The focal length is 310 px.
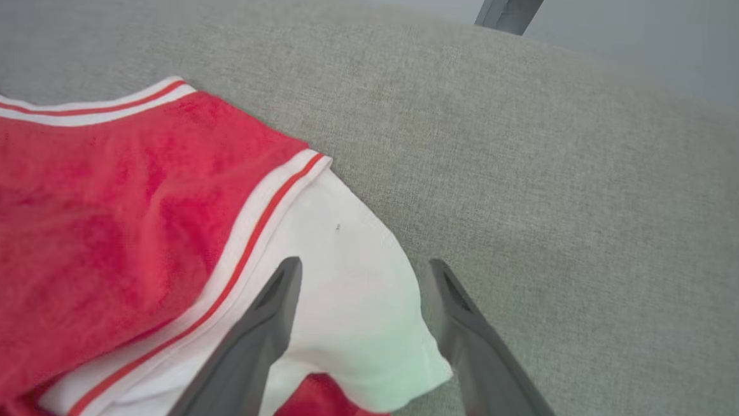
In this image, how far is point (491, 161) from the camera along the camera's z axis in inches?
7.88

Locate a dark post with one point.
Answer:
(512,3)

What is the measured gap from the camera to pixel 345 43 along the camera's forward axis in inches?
8.49

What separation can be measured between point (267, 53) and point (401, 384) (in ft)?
0.704

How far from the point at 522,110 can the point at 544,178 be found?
48 millimetres

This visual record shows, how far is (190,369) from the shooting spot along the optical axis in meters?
0.130

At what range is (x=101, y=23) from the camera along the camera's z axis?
207mm

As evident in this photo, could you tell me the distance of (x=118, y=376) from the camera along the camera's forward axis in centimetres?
12.6

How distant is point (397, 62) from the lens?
21.4cm

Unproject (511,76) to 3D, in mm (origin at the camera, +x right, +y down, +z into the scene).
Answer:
(97, -90, 217)

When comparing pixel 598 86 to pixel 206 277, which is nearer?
pixel 206 277

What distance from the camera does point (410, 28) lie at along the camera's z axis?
0.731ft

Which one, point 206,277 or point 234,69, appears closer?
point 206,277

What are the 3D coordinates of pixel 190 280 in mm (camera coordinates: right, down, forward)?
(-85, 34, 144)

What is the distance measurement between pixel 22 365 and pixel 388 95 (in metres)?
0.228

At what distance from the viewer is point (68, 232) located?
149mm

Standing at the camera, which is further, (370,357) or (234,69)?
(234,69)

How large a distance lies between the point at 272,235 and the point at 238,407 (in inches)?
4.21
